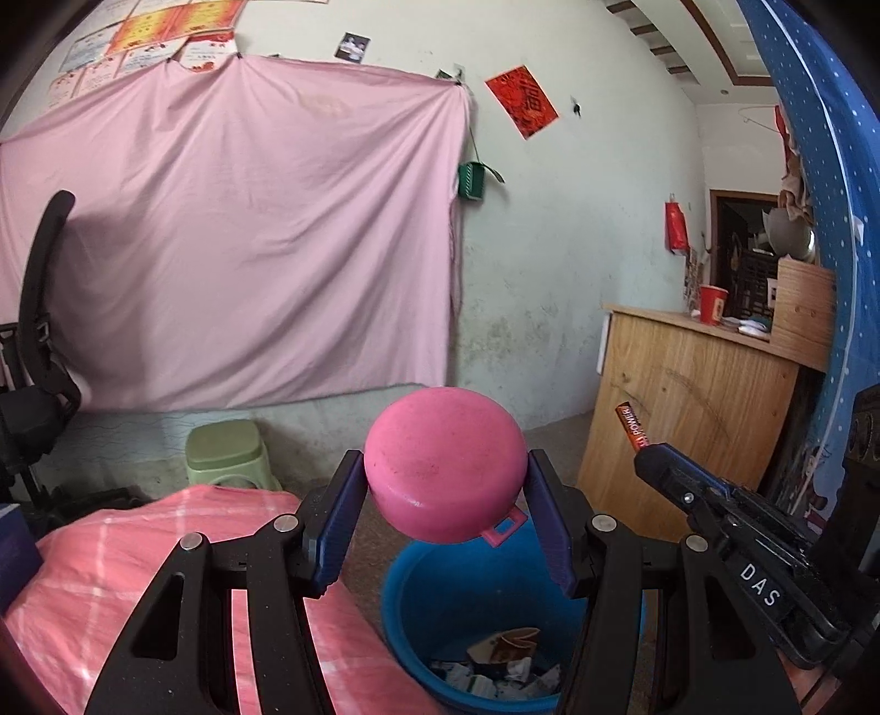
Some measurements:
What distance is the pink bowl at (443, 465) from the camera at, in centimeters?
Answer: Looks like 9.3 centimeters.
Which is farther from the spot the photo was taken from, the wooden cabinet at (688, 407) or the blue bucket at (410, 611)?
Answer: The wooden cabinet sits farther back.
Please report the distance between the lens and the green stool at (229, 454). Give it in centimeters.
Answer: About 71.2 centimeters.
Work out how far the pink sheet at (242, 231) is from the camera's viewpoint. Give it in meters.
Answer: Its depth is about 0.763 meters.
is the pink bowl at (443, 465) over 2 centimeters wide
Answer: yes
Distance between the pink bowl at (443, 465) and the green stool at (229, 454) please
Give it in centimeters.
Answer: The distance is about 84.0 centimeters.
